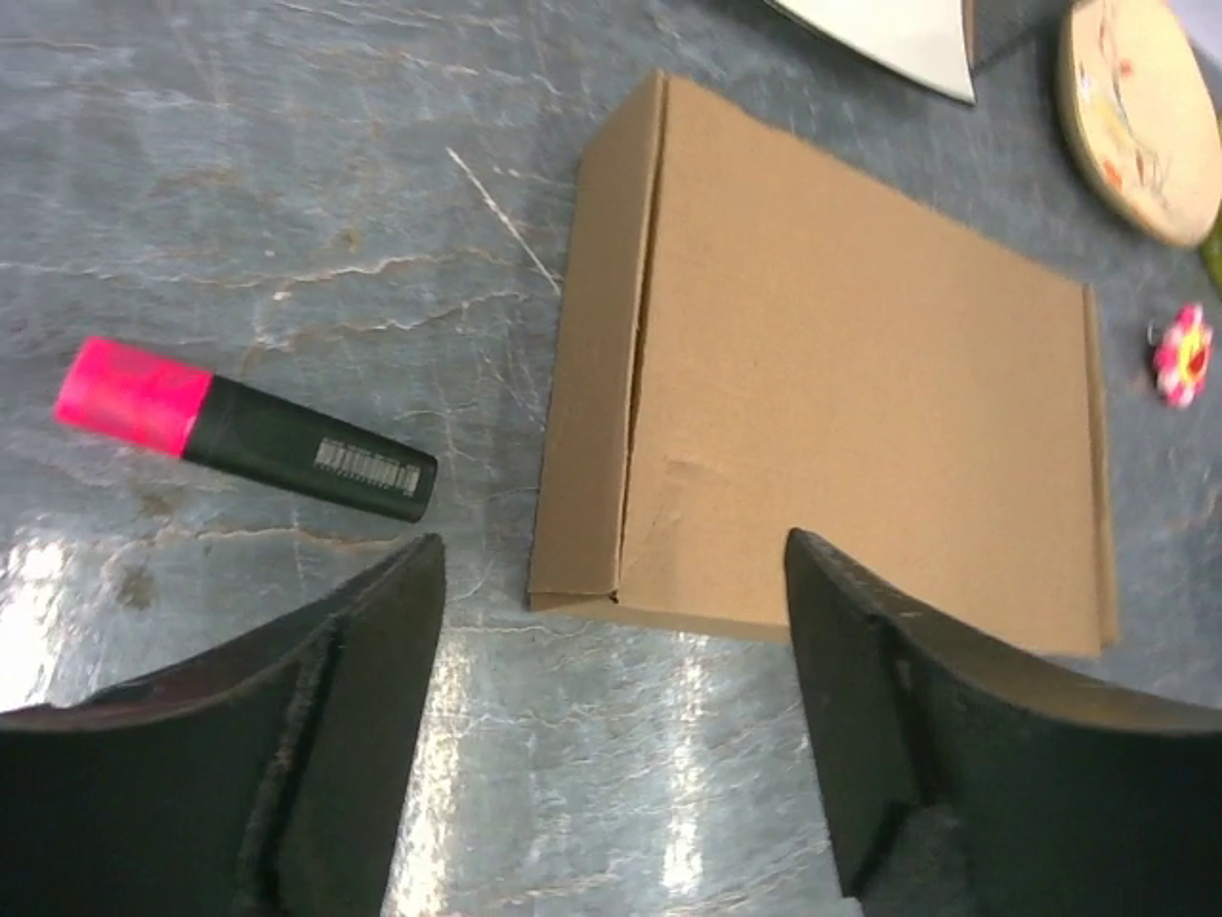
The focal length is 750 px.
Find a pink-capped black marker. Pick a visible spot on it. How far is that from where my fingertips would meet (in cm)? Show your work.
Where the fingertips would meet: at (613, 555), depth ~ 14.9 cm
Pink-capped black marker: at (239, 436), depth ~ 21.8 cm
Forward = object depth - fingertip depth = 21.8 - 14.9 = 6.9 cm
Right of the fingertips ~ -11.0 cm
Down from the fingertips ~ -2.6 cm
Total distance = sqrt(forward**2 + right**2 + down**2) = sqrt(6.9**2 + (-11.0)**2 + (-2.6)**2) = 13.2 cm
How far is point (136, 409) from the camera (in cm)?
20.5
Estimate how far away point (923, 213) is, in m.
0.316
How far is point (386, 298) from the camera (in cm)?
26.2
